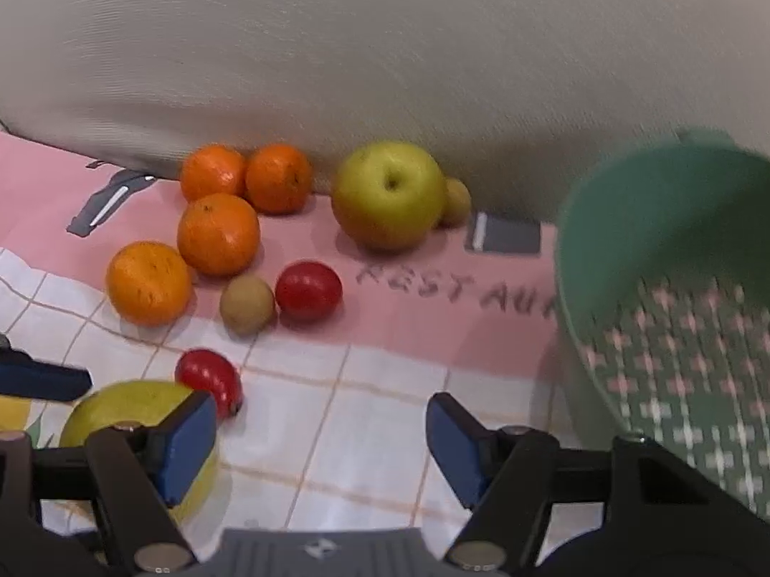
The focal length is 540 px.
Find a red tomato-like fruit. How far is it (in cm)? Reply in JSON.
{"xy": [307, 292], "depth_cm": 25.6}
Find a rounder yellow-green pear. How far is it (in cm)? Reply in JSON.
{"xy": [387, 198], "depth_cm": 26.8}
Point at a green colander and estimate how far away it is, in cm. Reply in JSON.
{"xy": [730, 305], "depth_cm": 22.0}
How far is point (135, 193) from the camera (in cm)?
35.9
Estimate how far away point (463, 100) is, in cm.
29.1
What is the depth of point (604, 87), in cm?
25.8
